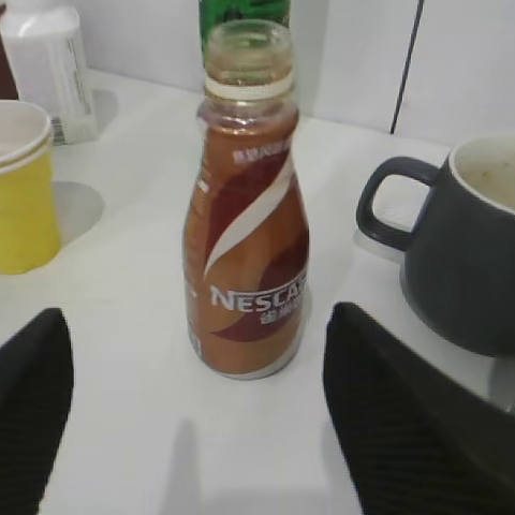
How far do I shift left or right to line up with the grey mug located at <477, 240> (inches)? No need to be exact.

right: 4 in

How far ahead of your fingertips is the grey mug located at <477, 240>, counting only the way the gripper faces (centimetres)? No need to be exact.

9 cm

